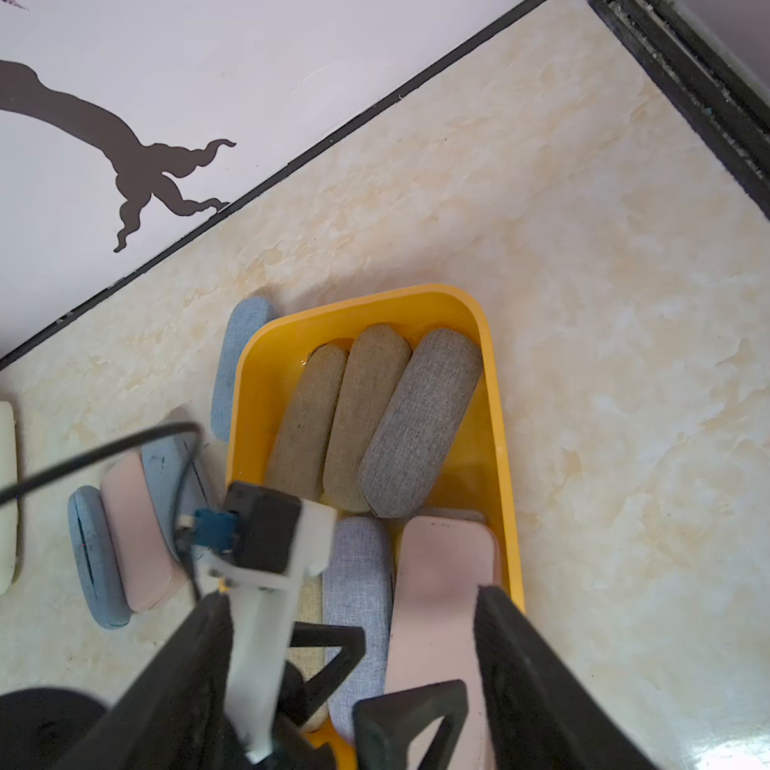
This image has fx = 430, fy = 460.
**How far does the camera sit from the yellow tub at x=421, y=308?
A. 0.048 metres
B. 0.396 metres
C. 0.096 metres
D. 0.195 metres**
B

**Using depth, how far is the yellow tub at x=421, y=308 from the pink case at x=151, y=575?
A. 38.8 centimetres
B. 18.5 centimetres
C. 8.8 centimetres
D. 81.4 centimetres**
A

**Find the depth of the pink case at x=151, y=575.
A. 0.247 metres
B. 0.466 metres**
B

